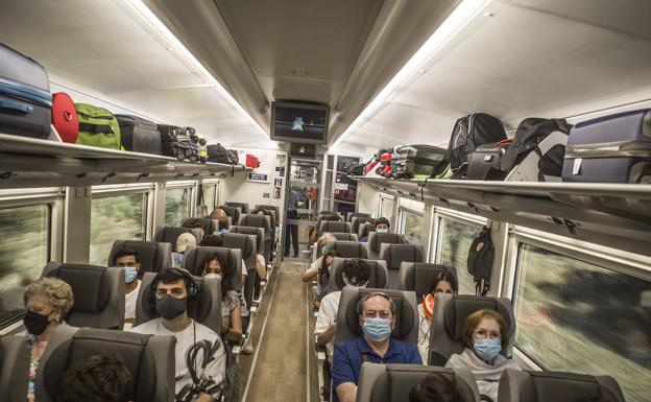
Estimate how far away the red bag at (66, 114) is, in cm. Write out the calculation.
Edge pixels: (64, 92), (64, 142)
True span ~ 29.8 cm
Span in the image = 142 - 92 = 50 px
Focal length ~ 390 px
Depth = focal length * true span / span in the image = 390 * 29.8 / 50 = 232.4 cm
